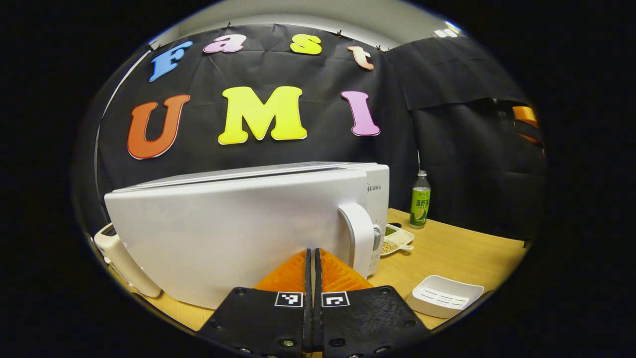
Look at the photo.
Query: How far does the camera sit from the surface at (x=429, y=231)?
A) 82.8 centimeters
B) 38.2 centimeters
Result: B
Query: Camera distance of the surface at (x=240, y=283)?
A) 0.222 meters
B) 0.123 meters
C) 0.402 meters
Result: B
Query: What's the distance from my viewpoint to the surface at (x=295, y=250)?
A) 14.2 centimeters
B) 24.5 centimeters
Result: A
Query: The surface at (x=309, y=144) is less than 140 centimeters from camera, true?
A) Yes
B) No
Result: A
